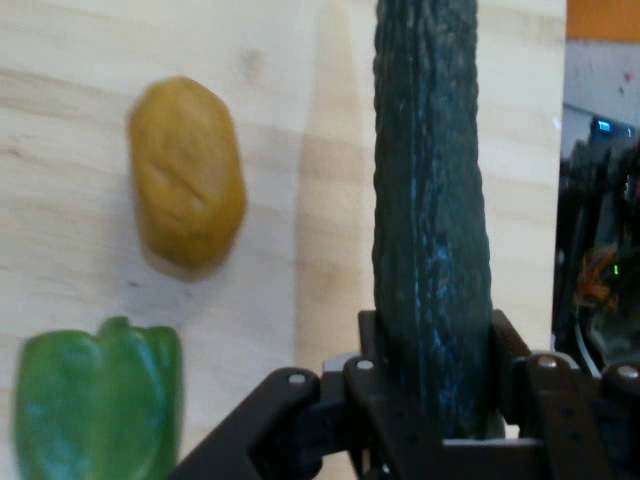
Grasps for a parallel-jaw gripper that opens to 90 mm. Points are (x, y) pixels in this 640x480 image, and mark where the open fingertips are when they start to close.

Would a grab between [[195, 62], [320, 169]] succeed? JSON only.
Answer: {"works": false, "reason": "misses"}

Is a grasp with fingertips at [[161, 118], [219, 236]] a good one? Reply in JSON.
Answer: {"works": false, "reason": "too_narrow"}

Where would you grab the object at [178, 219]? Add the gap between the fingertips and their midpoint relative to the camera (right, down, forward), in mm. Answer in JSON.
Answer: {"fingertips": [[114, 189], [263, 173]], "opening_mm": 74, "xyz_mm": [-66, -30, 307]}

